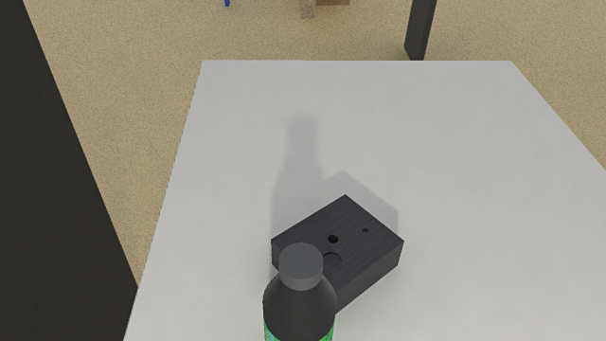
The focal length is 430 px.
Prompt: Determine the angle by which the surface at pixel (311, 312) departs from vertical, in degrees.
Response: 25

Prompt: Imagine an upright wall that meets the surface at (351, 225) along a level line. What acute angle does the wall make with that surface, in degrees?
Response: 90

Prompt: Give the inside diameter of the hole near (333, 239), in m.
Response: 0.011

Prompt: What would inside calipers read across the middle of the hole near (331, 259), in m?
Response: 0.020

